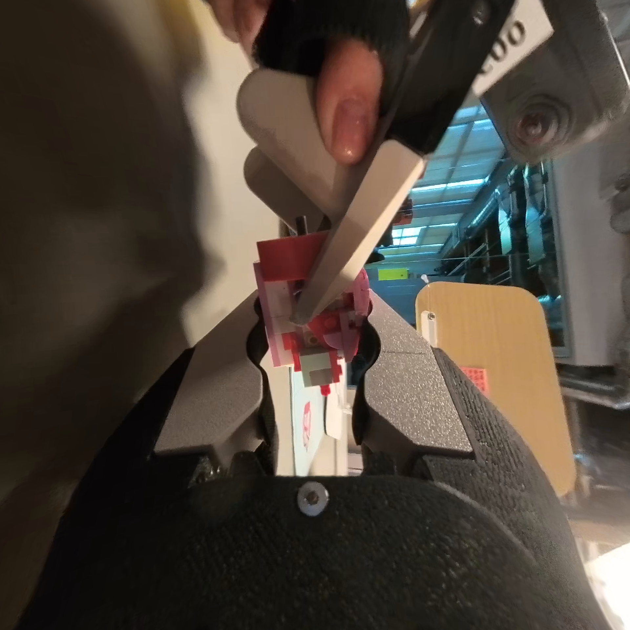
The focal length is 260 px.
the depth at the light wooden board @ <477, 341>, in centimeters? 46.0 centimeters
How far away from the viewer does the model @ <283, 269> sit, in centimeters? 10.1 centimeters
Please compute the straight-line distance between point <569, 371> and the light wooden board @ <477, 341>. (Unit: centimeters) 329.0 centimeters
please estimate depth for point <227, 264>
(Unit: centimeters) 14.0 centimeters
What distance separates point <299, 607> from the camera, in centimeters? 3.8 centimeters
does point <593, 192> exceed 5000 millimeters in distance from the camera no
